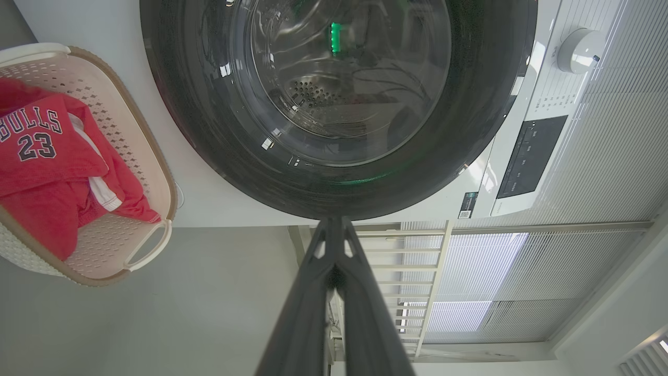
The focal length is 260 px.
- Looking at this photo, what's the depth of pixel (200, 174)?
a. 169.1 centimetres
b. 71.2 centimetres
c. 46.2 centimetres
d. 109.8 centimetres
- c. 46.2 centimetres
- Guess how far pixel (98, 215) is from the lens.
a. 54.4 centimetres
b. 38.8 centimetres
c. 19.8 centimetres
d. 27.7 centimetres
- b. 38.8 centimetres
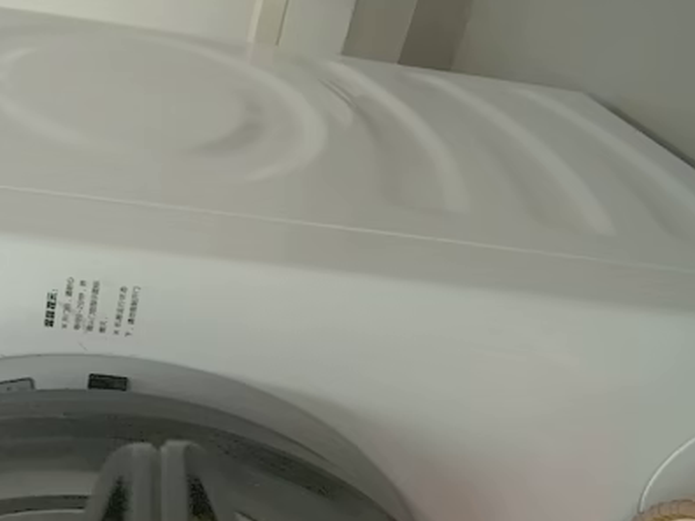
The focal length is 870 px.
- Looking at this photo, what's the depth of pixel (265, 428)?
a. 45.6 centimetres
b. 209.6 centimetres
c. 97.8 centimetres
- a. 45.6 centimetres
- Guess how far pixel (299, 448) is from the lens.
a. 45.2 centimetres
b. 29.4 centimetres
- a. 45.2 centimetres
